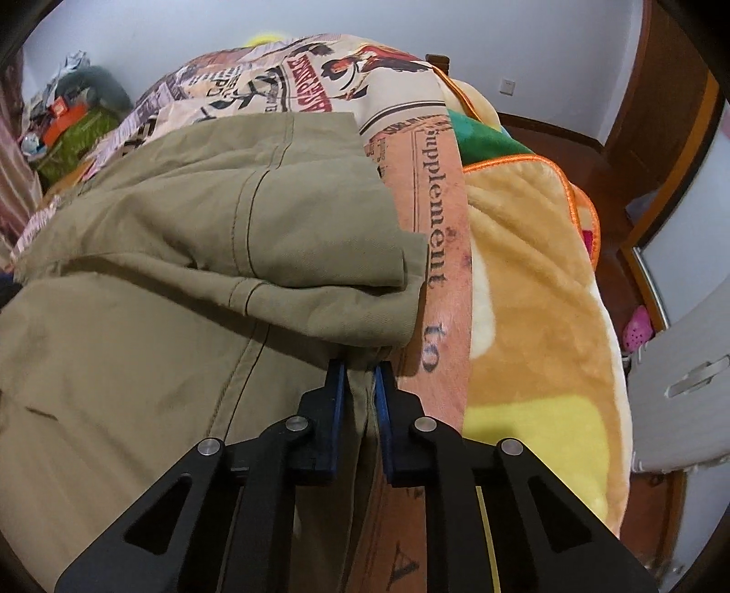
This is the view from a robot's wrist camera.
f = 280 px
Tell me how far into the scene the surface at column 282, row 304 sits, measured from the camera.

about 10.8 cm

What's the depth to the surface at column 452, row 192?

about 17.0 cm

Which is more close to camera, the surface at column 340, row 501 or the surface at column 547, row 204?

the surface at column 340, row 501

What depth would a depth sensor at the camera report for the surface at column 292, row 476?

about 6.3 cm

